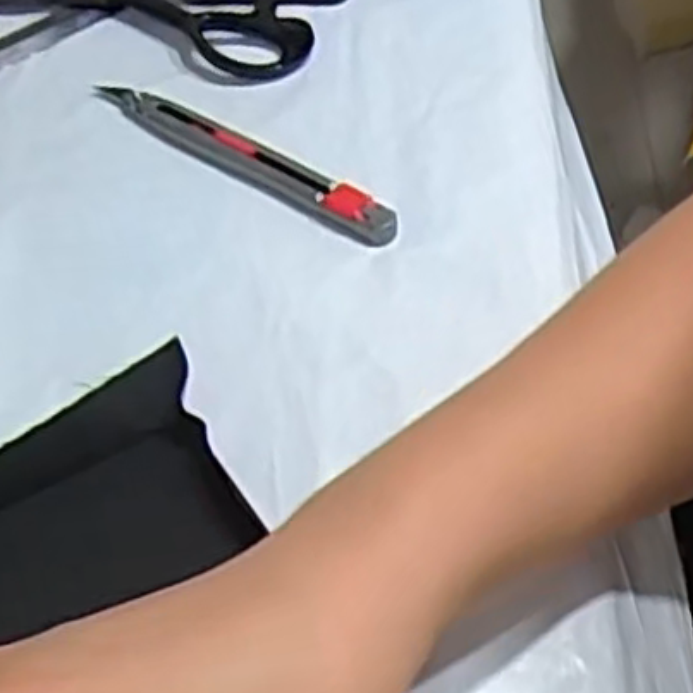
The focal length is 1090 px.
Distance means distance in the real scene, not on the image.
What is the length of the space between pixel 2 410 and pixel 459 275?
0.171 metres

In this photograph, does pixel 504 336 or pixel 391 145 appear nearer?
pixel 504 336

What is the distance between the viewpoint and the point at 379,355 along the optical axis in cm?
38.9

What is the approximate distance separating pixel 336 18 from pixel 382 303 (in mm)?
192

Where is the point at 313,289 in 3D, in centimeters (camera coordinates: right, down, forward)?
(-1.1, -2.1, 41.6)

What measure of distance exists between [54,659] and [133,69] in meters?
0.360

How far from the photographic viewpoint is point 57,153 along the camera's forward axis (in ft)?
1.565

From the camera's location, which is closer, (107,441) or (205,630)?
(205,630)

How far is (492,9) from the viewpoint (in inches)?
21.13

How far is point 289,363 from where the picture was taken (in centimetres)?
38.8

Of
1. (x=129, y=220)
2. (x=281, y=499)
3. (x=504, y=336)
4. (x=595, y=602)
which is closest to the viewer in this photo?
(x=595, y=602)

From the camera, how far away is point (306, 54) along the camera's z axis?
20.17 inches

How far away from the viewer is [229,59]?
51.5 centimetres

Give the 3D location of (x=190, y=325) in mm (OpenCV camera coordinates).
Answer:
(-56, -7, 406)

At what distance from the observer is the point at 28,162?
47.1 cm

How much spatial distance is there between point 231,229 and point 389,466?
19.6 centimetres

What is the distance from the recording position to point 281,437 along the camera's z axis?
369mm

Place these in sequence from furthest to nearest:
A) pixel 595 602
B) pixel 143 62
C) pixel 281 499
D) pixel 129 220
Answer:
pixel 143 62, pixel 129 220, pixel 281 499, pixel 595 602

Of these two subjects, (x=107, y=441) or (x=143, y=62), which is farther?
(x=143, y=62)

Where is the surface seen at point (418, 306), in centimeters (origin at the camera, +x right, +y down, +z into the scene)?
(2.8, -1.4, 40.9)

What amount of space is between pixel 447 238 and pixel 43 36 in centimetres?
22.9

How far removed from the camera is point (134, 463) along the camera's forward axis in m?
0.340

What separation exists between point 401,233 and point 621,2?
1.146 m
